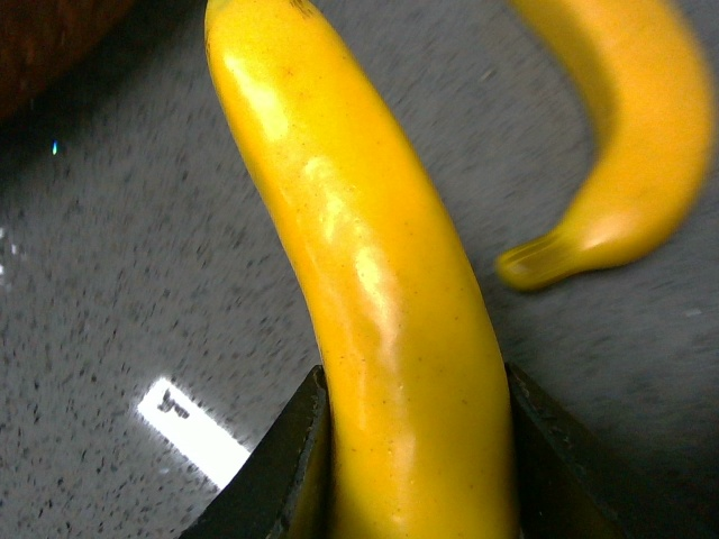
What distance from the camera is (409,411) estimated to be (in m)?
0.075

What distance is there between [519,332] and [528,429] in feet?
0.297

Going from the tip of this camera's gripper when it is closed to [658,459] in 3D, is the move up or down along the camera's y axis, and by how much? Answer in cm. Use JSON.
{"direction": "down", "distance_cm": 3.8}

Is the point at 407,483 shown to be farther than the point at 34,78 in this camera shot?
No

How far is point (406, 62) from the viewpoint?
212 mm

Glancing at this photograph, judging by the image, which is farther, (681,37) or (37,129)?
(37,129)

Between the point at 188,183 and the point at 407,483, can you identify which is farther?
the point at 188,183

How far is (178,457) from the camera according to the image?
0.510ft

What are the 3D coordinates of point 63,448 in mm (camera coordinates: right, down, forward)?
(-106, 62, 159)

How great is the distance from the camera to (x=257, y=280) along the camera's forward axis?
0.177 meters

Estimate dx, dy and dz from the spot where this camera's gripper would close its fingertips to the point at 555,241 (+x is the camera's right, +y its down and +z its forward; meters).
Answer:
(0.061, -0.034, 0.056)

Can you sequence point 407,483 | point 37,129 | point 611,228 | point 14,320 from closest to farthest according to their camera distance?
point 407,483 < point 611,228 < point 14,320 < point 37,129

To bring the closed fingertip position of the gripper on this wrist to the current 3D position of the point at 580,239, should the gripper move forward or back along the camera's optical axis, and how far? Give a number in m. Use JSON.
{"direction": "forward", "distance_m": 0.053}

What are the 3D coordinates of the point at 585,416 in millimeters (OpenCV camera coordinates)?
(78, 48, 153)

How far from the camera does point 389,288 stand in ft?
0.258

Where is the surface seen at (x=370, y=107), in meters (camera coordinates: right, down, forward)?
(0.002, -0.034, 0.091)

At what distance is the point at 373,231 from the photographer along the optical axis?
8.1 cm

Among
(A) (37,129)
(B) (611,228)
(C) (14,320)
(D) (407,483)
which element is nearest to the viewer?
(D) (407,483)

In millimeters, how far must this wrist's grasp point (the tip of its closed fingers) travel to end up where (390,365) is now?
25

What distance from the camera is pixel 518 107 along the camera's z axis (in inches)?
7.85

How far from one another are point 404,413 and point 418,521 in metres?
0.017

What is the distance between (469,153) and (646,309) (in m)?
0.092

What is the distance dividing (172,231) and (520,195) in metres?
0.145

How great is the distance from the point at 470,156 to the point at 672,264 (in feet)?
0.292

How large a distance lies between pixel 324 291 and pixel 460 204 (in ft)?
0.380

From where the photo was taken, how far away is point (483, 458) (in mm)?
76

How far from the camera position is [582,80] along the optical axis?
192 mm
